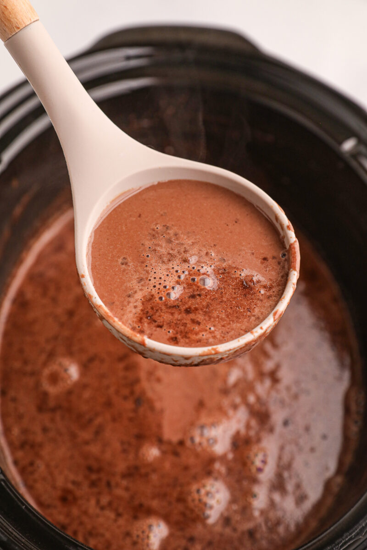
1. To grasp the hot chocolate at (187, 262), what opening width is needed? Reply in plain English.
The real-world width of the hot chocolate at (187, 262) is close to 8.0 cm.
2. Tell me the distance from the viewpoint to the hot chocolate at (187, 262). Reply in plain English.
The hot chocolate at (187, 262) has a depth from the camera of 29.8 cm.
